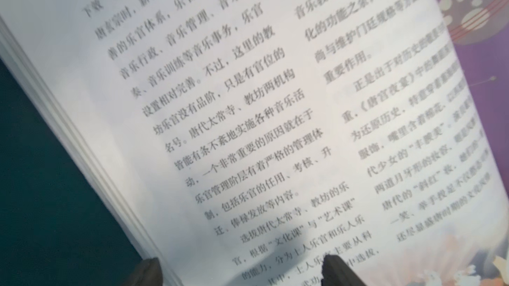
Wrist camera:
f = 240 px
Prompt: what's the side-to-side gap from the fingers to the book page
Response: 0.4 cm left

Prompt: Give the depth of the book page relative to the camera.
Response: about 8.6 cm

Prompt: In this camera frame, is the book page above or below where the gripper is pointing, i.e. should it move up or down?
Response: up

